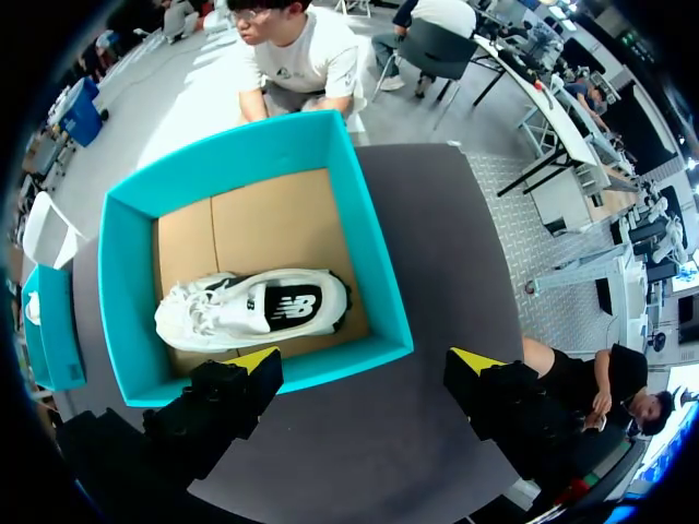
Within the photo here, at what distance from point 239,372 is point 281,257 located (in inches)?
11.00

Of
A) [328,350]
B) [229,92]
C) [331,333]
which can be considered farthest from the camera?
[229,92]

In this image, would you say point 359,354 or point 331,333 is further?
point 331,333

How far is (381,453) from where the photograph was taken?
309mm

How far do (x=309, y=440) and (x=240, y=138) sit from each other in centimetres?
45.7

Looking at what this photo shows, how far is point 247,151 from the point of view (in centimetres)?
25.6

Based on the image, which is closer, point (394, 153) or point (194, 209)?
point (194, 209)

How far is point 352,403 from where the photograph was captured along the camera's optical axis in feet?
1.04

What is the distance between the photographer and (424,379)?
1.139ft

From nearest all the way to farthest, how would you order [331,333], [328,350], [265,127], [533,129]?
[265,127]
[328,350]
[331,333]
[533,129]

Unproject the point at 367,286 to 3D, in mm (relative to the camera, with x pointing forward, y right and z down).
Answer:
(298, 3, 23)

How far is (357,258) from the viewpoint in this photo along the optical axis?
0.31 metres

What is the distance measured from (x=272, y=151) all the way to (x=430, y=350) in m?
0.40

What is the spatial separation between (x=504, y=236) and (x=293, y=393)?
1.63m

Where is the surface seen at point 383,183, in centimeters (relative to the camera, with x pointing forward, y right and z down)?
(39.6, 3.4, -15.3)

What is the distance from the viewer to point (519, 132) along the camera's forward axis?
1.79 metres

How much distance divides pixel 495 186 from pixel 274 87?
1.61 meters

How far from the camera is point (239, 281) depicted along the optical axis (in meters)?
0.24

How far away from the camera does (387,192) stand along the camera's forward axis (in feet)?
1.29

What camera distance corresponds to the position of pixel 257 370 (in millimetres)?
82

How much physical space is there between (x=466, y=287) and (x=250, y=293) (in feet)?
1.16

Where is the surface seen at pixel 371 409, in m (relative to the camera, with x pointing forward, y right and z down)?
(0.322, 0.011, 0.228)

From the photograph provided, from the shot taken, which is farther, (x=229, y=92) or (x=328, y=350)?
(x=229, y=92)
